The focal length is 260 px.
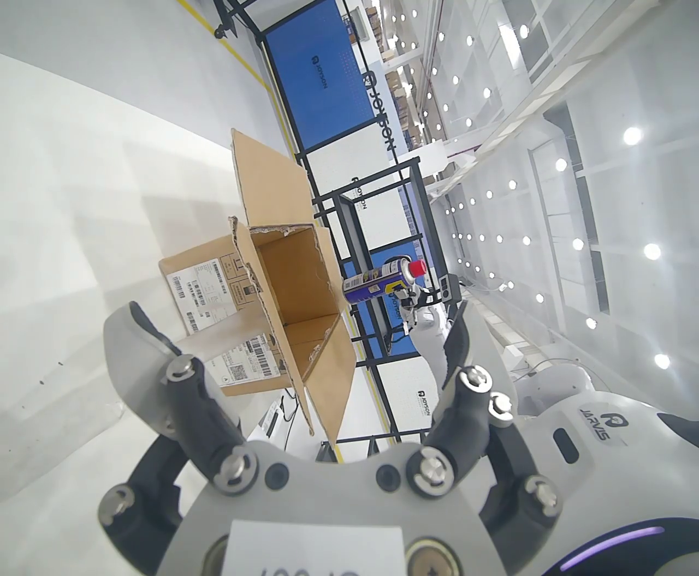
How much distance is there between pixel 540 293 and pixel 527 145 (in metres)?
2.63

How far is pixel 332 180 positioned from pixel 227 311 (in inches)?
125.07

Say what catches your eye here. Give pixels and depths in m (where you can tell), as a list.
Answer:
- box [284, 295]: 0.672 m
- can [382, 277]

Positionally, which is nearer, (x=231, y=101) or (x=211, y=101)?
(x=211, y=101)

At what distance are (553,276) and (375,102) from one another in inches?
162.83

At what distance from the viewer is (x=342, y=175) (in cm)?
316.8

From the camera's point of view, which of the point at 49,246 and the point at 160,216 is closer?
the point at 49,246

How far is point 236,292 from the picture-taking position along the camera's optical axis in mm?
354

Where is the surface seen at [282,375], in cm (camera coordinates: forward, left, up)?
(37.2, 7.4, -11.8)

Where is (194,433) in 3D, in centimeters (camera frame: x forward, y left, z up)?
(7.0, 3.8, -3.8)

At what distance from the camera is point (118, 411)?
0.28 meters

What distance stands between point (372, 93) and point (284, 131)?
110.8 centimetres

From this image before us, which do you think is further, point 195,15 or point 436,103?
point 436,103

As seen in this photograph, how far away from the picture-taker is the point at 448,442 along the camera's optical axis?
67mm

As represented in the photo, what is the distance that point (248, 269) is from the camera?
0.23 metres

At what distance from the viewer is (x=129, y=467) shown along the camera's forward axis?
26.9cm

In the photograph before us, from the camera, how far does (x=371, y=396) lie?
3.48 m

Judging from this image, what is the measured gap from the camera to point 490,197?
211.10 inches
